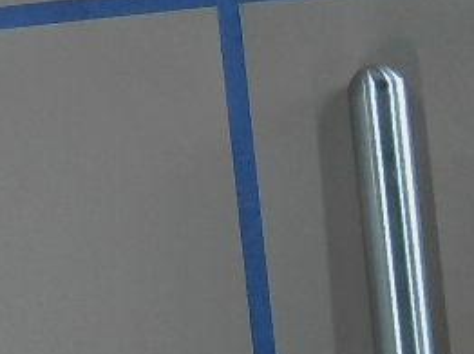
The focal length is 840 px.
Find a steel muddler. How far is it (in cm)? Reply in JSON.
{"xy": [406, 322], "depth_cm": 36.5}
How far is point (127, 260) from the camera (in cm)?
36.8
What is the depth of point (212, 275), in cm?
36.8
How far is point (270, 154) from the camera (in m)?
0.37
